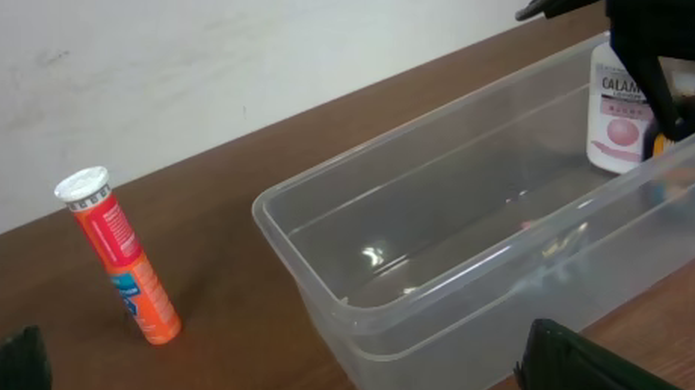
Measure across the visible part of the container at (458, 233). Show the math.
Real size ≈ 15.7 cm
Opposite edges: (475, 93), (600, 316)
Size in pixels = √((600 − 475)² + (316 − 93)²) = 256 px
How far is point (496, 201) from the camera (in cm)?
38.5
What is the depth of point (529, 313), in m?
0.239
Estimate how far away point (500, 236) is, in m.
0.353
